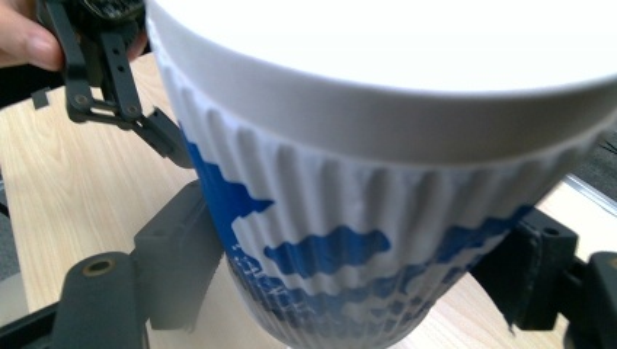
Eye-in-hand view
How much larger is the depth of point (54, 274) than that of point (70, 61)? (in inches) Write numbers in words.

Eight inches.

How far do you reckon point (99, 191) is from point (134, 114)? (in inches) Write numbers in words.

Twelve inches.

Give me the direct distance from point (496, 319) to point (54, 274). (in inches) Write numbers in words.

Nineteen inches.

